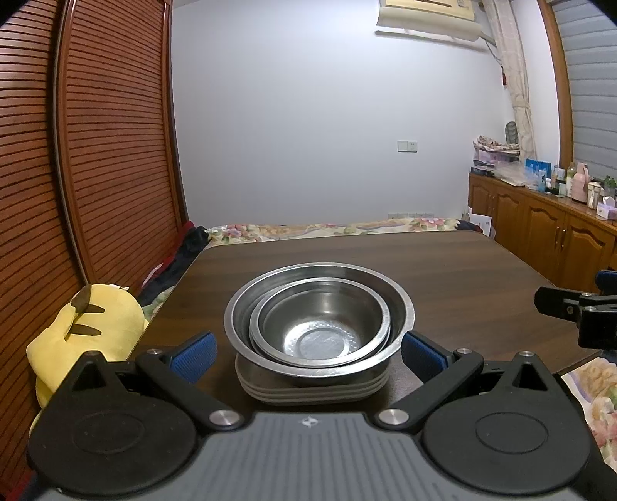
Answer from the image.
Question: What is the distance between the camera and point (208, 192) in metres? Number only.
Answer: 2.19

Question: Work out how far point (418, 105) is from point (208, 192). Answer in metres. Number only.
Answer: 1.84

Question: Which is at a greater distance from the camera, point (391, 147) or point (256, 275)?
Answer: point (391, 147)

Question: Say whether point (179, 233) is located less than 0.8m from the camera that shot this. Write 1 for yes and 0 for no.
Answer: 0

Question: How far does point (319, 23) lie from the point of view of this shot in metres? Number only.
Answer: 1.62

Question: How long would a straight line from point (256, 275) to point (319, 23) be in metres? Number only.
Answer: 2.22

